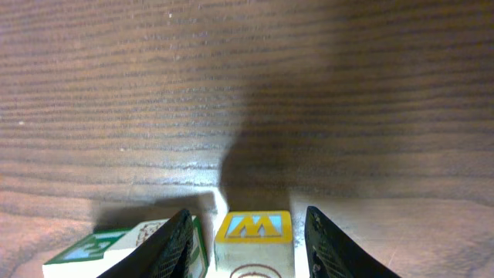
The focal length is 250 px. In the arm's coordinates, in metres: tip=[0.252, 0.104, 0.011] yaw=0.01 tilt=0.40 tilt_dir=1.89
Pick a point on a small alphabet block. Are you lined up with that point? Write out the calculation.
Small alphabet block: at (255, 235)
Going straight down, the gripper lands at: (244, 229)
Error right in the image ≈ 0.004 m
Error up in the image ≈ -0.002 m
Image right, in the arm's axes = (cos(yaw), sin(yaw)) = (cos(0.01), sin(0.01)) = (1.000, 0.010)
Image up, in the arm's axes = (-sin(yaw), cos(yaw)) = (-0.010, 1.000)
Move = error right · image right + error up · image up = 0.004 · (1.000, 0.010) + (-0.002) · (-0.010, 1.000) = (0.004, -0.002) m
New position = tip + move = (0.252, 0.104) + (0.004, -0.002) = (0.256, 0.102) m
Length of the move = √(0.004² + (-0.002)²) = 0.004 m
Lined up (within 0.02 m)? 0.004 < 0.02, so yes
